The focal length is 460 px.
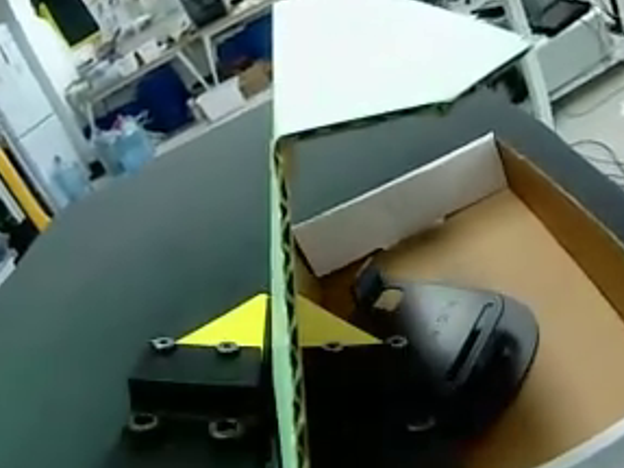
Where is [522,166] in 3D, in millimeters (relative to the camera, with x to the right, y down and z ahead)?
(116, -32, 231)

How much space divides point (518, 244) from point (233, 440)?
0.654 feet

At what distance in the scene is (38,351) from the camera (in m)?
0.368

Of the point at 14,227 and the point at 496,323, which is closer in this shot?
the point at 496,323

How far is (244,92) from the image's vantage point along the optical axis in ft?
13.397

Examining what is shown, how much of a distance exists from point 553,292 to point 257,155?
0.391 m

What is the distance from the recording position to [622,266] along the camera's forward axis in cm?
15.7

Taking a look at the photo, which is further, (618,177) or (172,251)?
(618,177)

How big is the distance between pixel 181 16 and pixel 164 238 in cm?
455.3

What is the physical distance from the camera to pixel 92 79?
4113mm

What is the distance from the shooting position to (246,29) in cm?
410.6

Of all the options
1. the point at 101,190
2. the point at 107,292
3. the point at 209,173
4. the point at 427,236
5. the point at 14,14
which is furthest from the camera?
the point at 14,14

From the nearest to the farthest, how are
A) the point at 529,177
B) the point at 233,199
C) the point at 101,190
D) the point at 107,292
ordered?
the point at 529,177, the point at 107,292, the point at 233,199, the point at 101,190

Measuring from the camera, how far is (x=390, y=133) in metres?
0.409

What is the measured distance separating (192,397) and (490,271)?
186mm

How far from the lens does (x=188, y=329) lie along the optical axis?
30.9 cm

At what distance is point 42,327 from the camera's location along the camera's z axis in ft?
1.340

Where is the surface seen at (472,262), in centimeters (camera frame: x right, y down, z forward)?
(8.6, 1.8, 23.8)

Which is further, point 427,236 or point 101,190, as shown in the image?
point 101,190

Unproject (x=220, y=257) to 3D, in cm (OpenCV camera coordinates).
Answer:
(-7.3, 2.1, 36.9)

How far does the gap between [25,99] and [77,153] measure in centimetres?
80.8

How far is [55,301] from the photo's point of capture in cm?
44.5

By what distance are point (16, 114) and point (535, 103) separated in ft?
13.085
